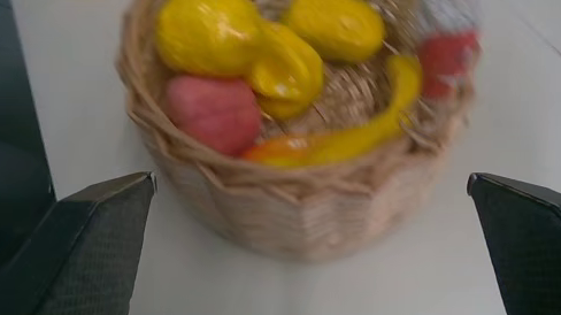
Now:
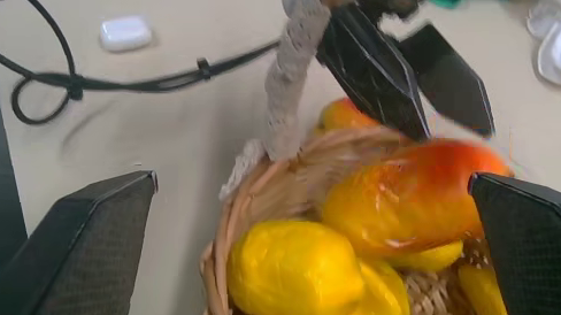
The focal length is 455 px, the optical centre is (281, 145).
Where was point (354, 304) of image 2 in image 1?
[251, 50]
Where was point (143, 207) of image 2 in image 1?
on the gripper
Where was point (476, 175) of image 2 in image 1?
on the gripper
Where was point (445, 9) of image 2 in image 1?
out of view
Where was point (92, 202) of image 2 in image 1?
on the gripper
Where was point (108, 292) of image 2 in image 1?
on the gripper
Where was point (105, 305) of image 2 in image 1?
on the gripper
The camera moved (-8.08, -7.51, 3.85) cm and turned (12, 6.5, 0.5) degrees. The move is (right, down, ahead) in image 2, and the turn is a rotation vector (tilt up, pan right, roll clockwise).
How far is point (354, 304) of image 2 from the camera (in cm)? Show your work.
Match in image 1: (251, 50)
Lens distortion: small
With the camera's turn undone = (251, 50) rotated by (-12, -6.5, -0.5) degrees = (199, 147)
Parallax in y = 147 - 304 = -157 px
Pixels from centre = 147 - 145 = 2 px
Depth = (focal length × move down - pixels from centre × move ahead) / parallax = (455 × (-7.51) - 2 × 3.85) / (-157) = (-3417.05 - 7.7) / (-157) = -3424.75 / (-157) = 21.8 cm
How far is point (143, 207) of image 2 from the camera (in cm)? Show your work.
Match in image 1: it moves with the camera, so can't triangulate
Estimated depth ≈ 9.2 cm
